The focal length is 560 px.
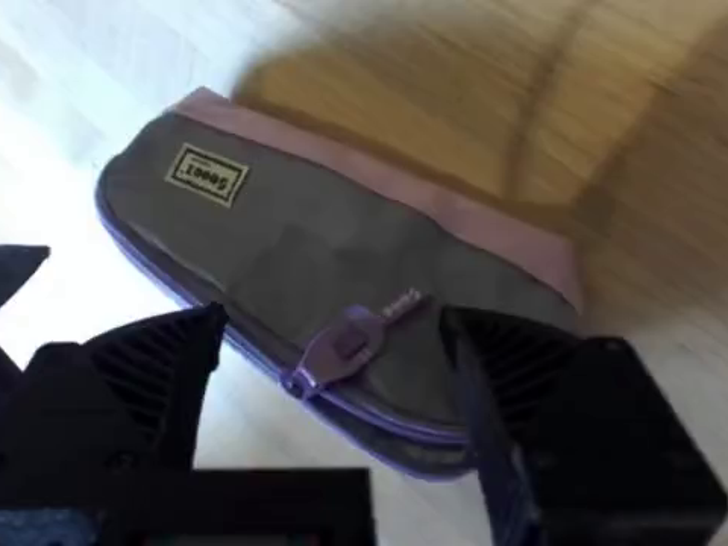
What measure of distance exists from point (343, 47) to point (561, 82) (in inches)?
3.87

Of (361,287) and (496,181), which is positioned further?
(496,181)

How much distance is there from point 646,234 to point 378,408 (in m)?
0.125

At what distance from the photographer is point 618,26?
203 mm

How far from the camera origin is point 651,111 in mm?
208

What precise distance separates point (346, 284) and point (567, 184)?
99mm

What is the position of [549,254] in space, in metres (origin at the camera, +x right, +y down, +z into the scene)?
(0.075, -0.008, 0.232)

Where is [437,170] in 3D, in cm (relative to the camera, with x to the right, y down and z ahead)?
(3.3, -4.7, 25.5)

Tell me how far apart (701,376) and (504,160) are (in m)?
0.118

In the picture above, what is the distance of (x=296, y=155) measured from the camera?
249 millimetres

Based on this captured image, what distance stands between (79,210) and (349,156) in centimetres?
25.9

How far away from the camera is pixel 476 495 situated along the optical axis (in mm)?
315

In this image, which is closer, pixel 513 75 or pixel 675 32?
pixel 675 32

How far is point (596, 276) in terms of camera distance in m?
0.239

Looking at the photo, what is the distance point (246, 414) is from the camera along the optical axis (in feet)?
1.294

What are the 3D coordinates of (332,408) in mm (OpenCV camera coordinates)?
(-11, 49, 202)

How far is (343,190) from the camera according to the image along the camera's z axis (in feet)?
0.780

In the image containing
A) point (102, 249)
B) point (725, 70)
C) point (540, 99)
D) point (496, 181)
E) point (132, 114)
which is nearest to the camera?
point (725, 70)

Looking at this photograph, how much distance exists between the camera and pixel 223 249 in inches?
8.94

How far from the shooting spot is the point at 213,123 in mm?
261

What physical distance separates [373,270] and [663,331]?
12.0 cm

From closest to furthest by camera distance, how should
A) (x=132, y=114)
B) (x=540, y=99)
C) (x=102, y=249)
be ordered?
(x=540, y=99), (x=132, y=114), (x=102, y=249)
